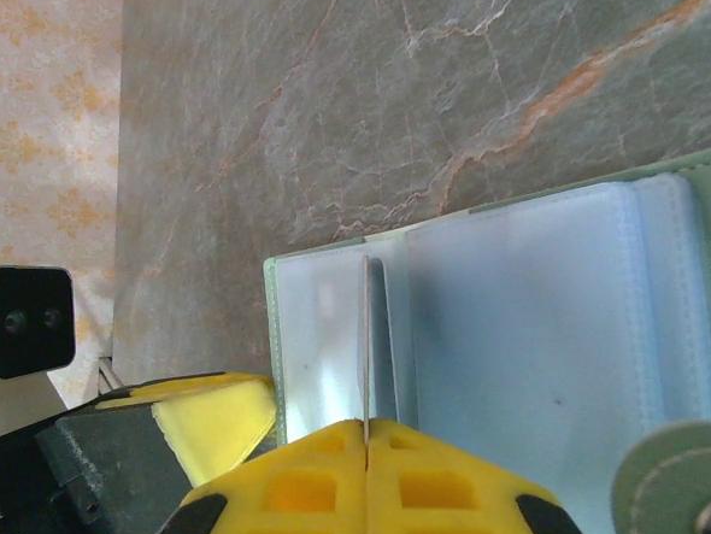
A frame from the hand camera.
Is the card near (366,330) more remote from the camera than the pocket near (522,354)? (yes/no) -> yes
